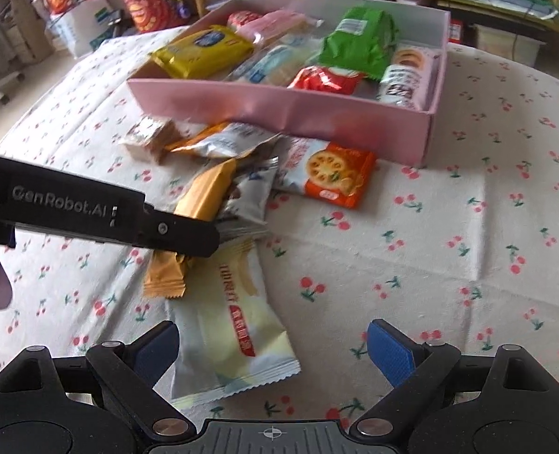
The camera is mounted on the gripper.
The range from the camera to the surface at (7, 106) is 147.4 centimeters.
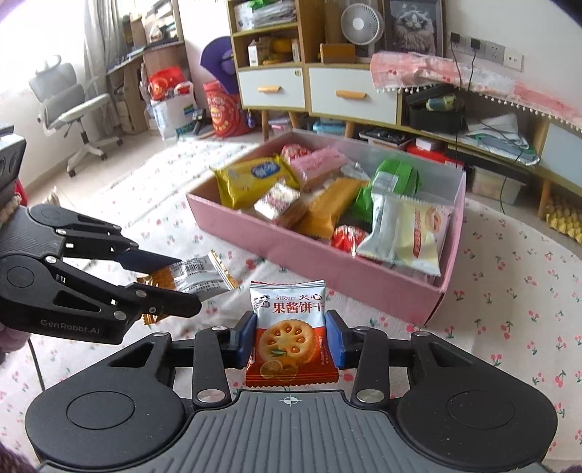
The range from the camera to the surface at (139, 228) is 30.8 centimeters.
